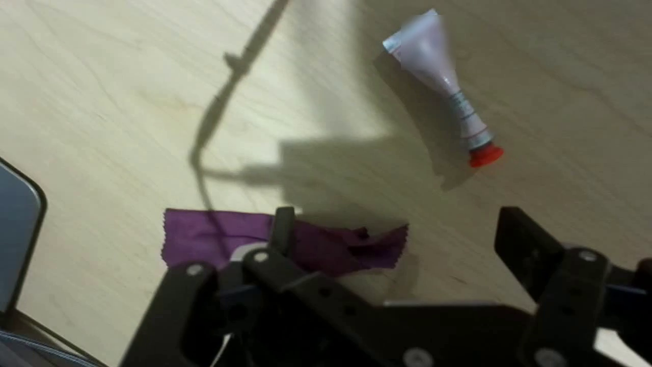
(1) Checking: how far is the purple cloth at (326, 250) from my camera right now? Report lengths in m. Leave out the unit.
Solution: 0.233
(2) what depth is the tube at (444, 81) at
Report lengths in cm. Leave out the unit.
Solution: 18.4
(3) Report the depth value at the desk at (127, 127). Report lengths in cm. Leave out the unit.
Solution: 25.7
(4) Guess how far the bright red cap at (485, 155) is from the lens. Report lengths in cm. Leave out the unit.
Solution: 19.1
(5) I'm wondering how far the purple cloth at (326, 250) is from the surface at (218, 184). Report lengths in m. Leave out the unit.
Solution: 0.088
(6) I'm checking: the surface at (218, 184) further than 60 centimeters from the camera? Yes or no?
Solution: no
